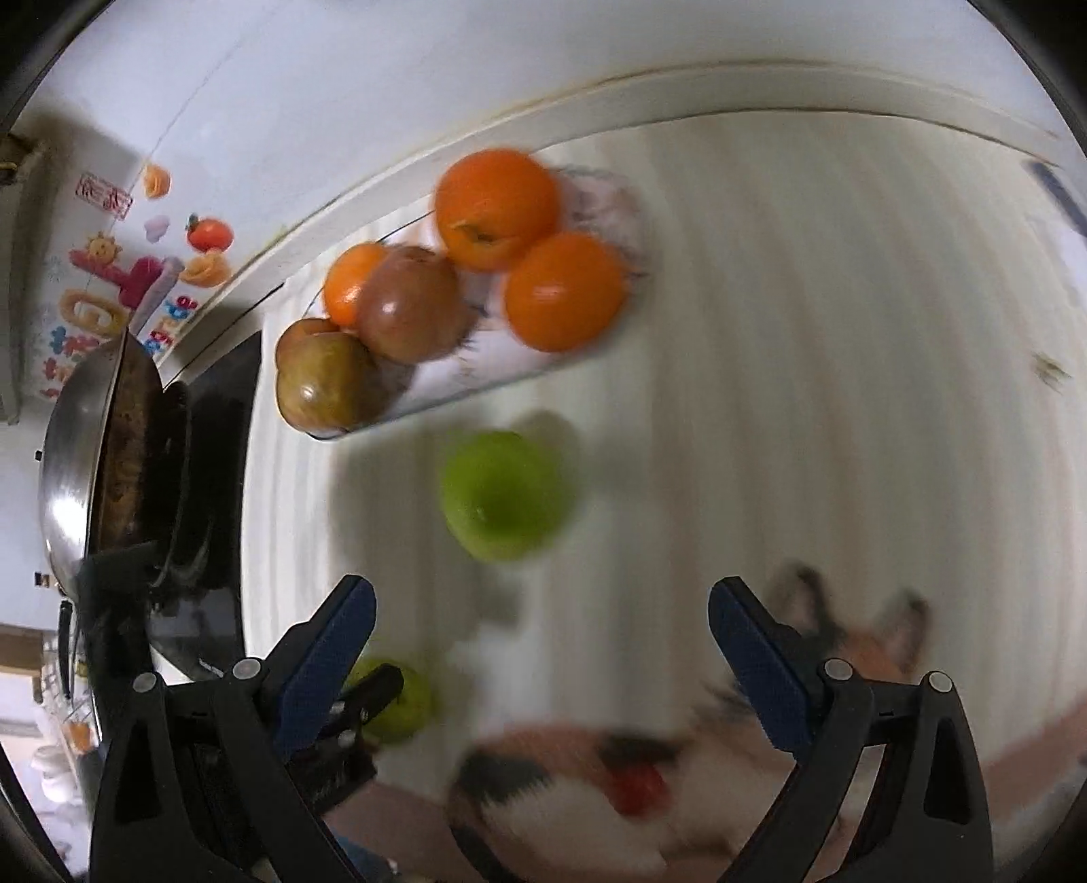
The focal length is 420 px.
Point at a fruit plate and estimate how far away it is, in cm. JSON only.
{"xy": [598, 200], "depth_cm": 22.1}
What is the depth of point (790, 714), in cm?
6.0
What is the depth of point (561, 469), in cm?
21.7
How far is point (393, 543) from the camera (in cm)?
24.8
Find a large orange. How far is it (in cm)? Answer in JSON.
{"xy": [496, 200], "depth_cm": 17.9}
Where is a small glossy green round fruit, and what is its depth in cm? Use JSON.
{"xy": [503, 488], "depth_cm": 17.5}
